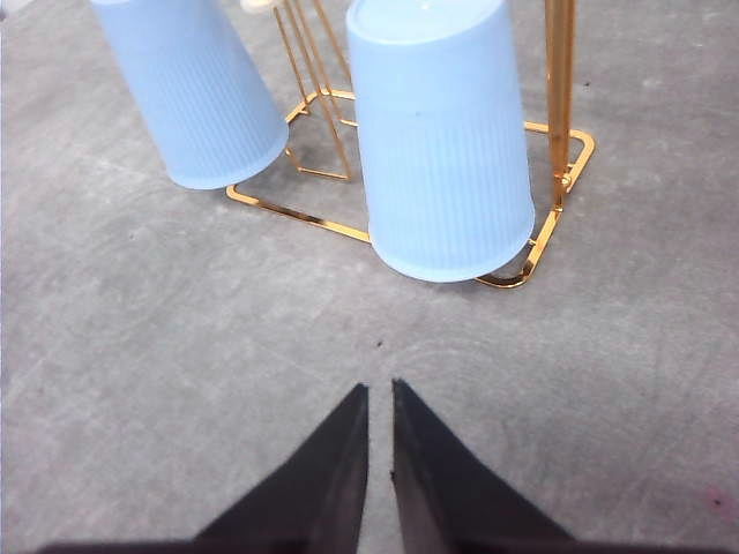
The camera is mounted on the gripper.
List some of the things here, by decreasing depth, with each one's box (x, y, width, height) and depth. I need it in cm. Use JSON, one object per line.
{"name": "light blue cup", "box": [90, 0, 198, 189], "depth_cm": 29.1}
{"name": "gold wire rack", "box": [226, 0, 370, 289], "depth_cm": 21.9}
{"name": "light blue cup", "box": [346, 0, 189, 282], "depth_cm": 19.9}

